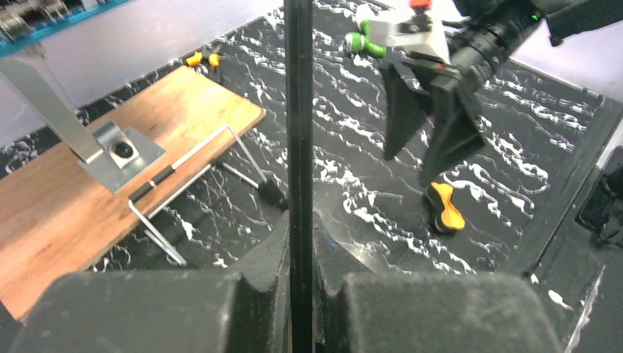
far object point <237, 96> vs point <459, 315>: point <237, 96>
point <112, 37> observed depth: 56.5cm
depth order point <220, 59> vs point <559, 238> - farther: point <220, 59>
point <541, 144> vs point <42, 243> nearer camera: point <42, 243>
